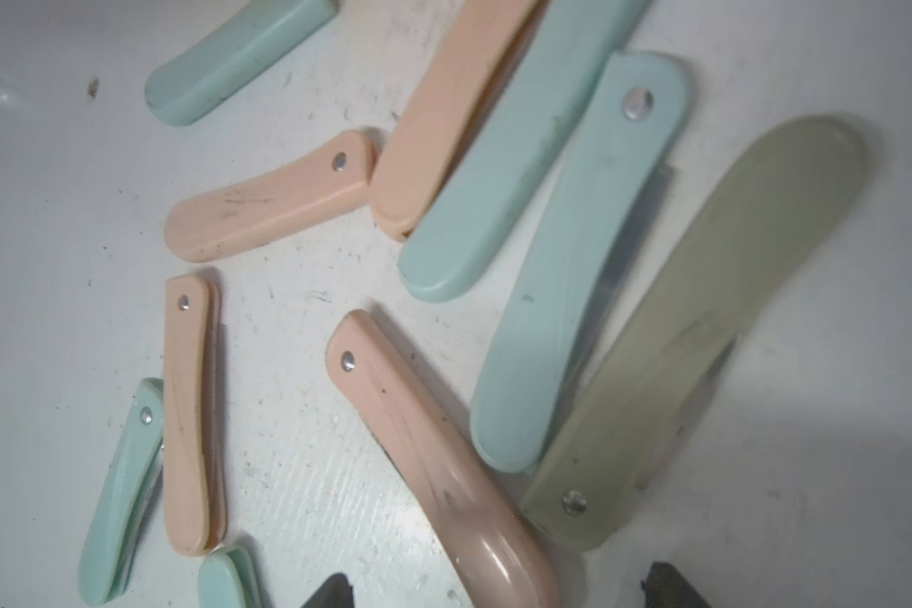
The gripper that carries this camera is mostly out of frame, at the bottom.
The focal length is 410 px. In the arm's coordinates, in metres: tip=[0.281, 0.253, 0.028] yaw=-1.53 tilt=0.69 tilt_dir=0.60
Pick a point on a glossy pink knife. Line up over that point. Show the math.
Glossy pink knife: pixel (447, 486)
Where the gripper would land: (486, 582)
Gap right in the picture ≈ -0.010 m
Gap up in the picture ≈ 0.020 m
Picture right, in the arm's axes = (cos(yaw), sin(yaw)) = (cos(-1.53), sin(-1.53)) = (0.041, -0.999)
Picture up, in the arm's axes = (-sin(yaw), cos(yaw)) = (0.999, 0.041)
Move = gap right × picture right + gap up × picture up = -0.010 × (0.041, -0.999) + 0.020 × (0.999, 0.041) = (0.020, 0.011) m
New position = tip + move = (0.281, 0.253) + (0.020, 0.011) = (0.301, 0.264) m
Distance to move = √(0.020² + 0.011²) = 0.023 m
Lined up already (within 0.02 m)? 0.023 ≥ 0.02, so no
